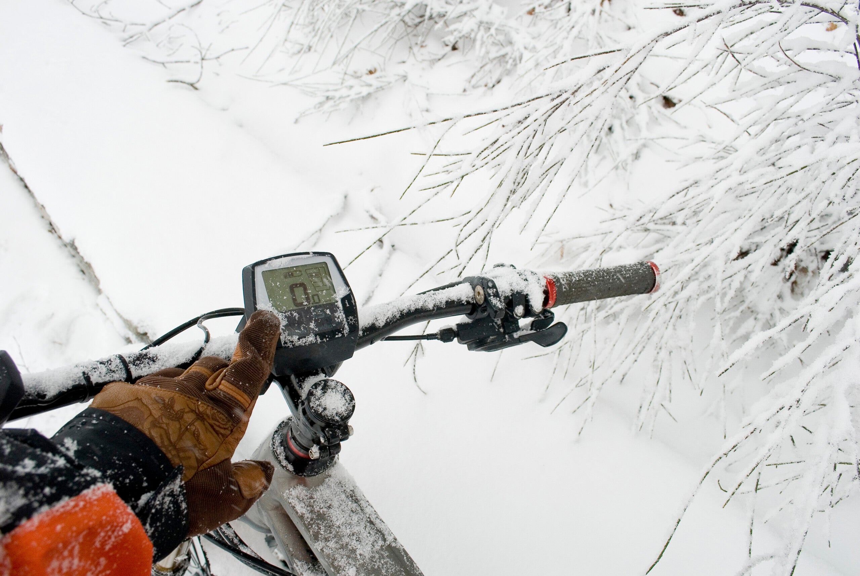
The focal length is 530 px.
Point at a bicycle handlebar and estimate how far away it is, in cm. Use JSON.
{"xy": [371, 329], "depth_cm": 48.2}
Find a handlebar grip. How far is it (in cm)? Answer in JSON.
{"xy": [600, 283], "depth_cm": 54.4}
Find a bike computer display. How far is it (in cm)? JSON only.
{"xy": [304, 309], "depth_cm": 44.7}
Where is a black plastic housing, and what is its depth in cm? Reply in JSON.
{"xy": [328, 339], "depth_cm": 44.6}
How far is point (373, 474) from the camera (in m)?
0.733
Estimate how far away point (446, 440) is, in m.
0.781
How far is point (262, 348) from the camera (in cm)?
40.0
